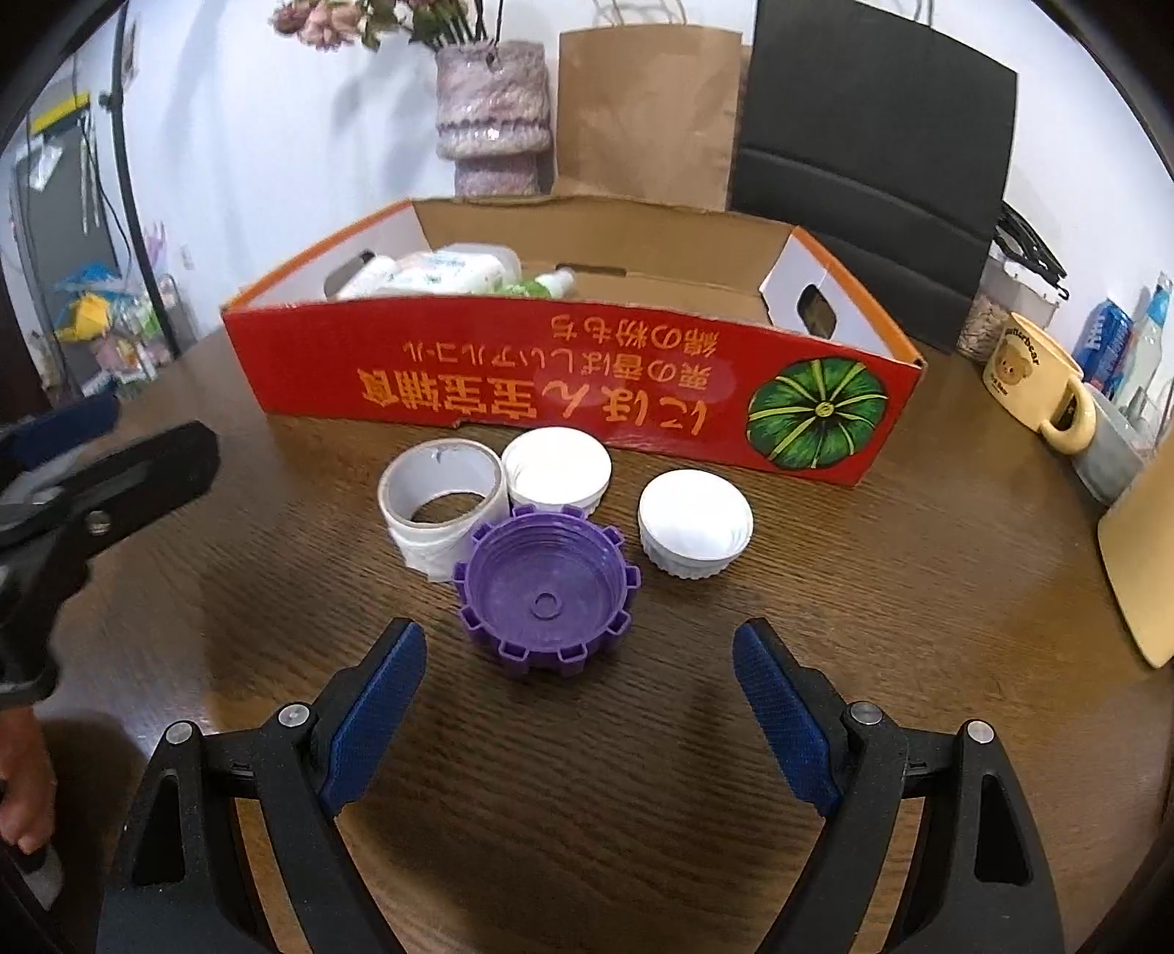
(1) Which is further into the scene, the purple notched lid at (545, 591) or the red cardboard box at (557, 382)?
Solution: red cardboard box
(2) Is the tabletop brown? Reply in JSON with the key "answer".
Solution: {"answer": "yes"}
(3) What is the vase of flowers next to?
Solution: The vase of flowers is next to a brown paper bag.
(4) how wide the purple notched lid at (545, 591) is in mm?
Solution: 51
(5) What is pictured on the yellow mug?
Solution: A brown bear face with lettering
